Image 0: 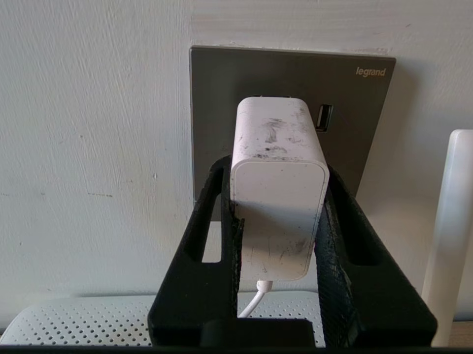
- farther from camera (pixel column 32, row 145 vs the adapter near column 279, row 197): Pixel column 32, row 145.
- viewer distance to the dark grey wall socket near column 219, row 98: 139 mm.
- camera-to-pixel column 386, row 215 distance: 195 mm.
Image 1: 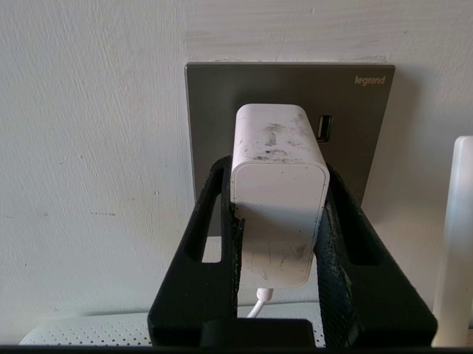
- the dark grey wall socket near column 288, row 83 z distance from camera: 131 mm.
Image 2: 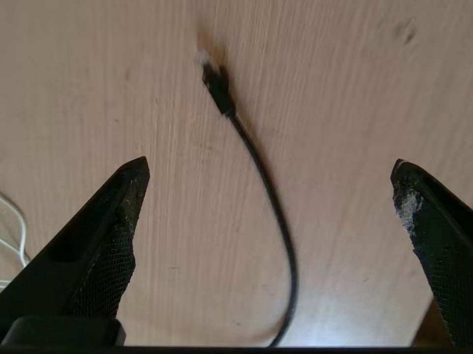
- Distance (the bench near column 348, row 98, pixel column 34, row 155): 272 mm.
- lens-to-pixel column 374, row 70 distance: 196 mm.
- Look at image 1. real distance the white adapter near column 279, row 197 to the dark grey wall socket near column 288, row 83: 56 mm.
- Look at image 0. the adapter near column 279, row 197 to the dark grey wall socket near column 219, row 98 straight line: 60 mm.
